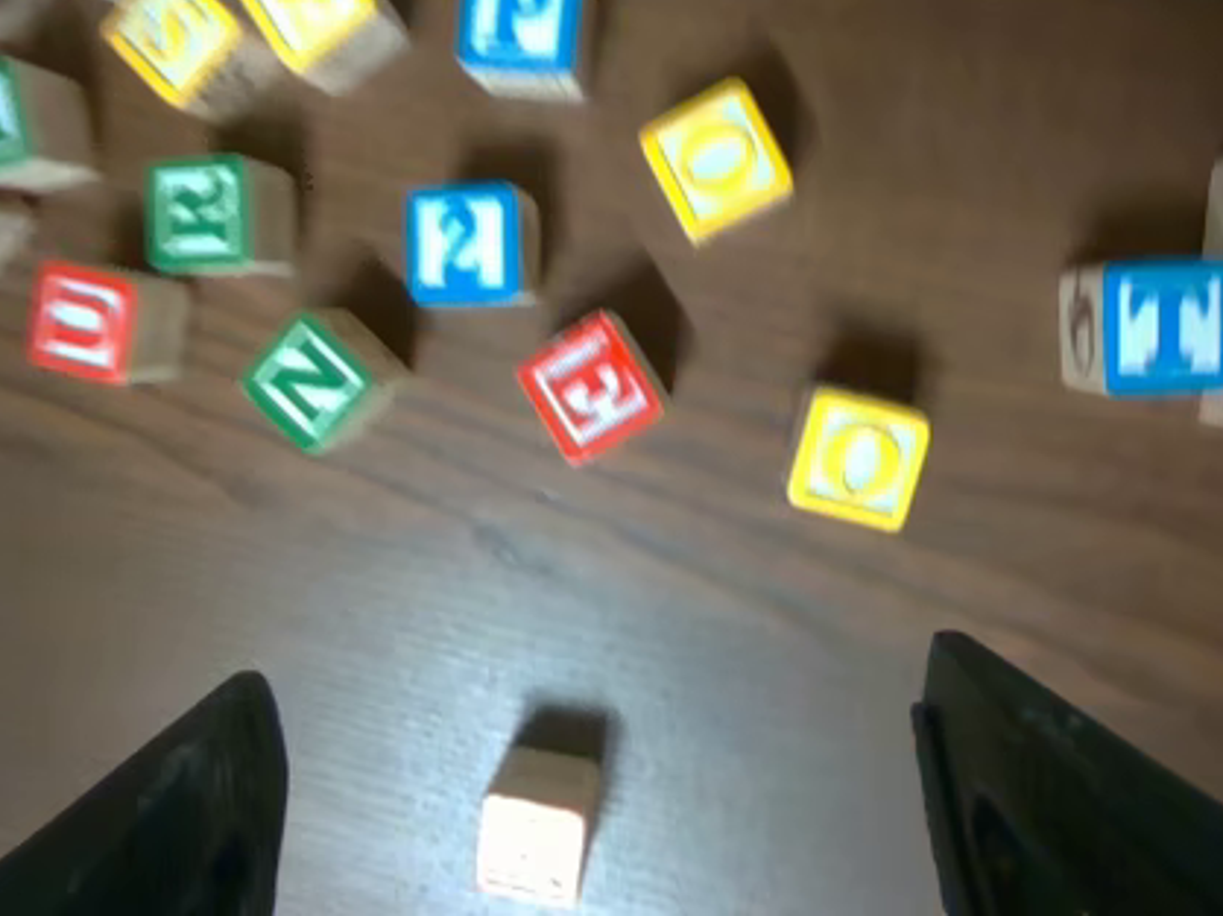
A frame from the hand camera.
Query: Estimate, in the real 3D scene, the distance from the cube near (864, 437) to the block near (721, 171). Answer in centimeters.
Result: My estimate is 7.6 cm.
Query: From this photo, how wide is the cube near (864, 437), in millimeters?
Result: It's about 31 mm across.
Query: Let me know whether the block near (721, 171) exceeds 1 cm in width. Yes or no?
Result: Yes.
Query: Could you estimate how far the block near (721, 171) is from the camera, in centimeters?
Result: Its depth is about 23.9 cm.
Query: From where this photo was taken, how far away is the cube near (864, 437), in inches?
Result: The camera is 9.4 in from the cube near (864, 437).
